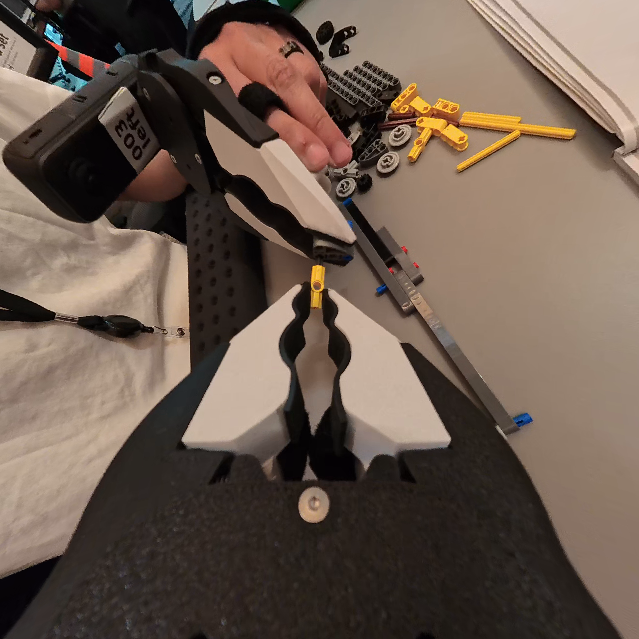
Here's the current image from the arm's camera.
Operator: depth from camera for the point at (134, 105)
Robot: 6.5 in.
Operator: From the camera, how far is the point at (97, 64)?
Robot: 35.6 in.
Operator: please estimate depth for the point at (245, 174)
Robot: 5.9 in.
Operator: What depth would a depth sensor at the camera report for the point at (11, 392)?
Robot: 8.0 in.
